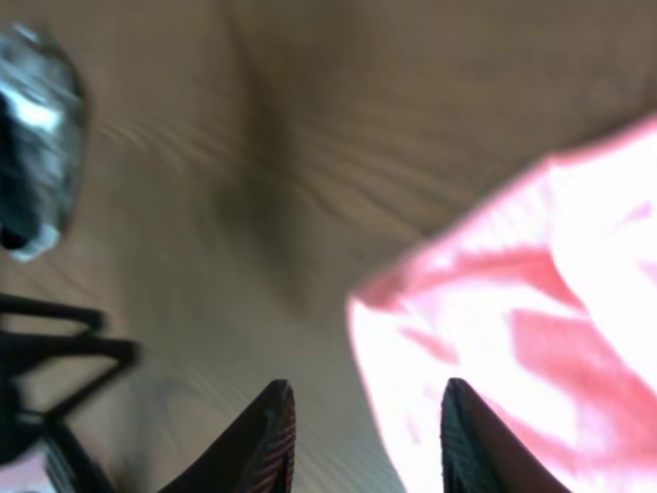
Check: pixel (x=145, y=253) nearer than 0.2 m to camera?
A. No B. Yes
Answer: A.
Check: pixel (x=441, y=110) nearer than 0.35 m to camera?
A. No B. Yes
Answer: B.
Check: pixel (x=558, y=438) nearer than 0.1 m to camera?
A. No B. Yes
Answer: A.
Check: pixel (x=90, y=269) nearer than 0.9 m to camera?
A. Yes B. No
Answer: A.
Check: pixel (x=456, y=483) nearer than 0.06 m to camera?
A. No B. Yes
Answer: A.
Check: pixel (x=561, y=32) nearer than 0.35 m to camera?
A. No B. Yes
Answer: B.
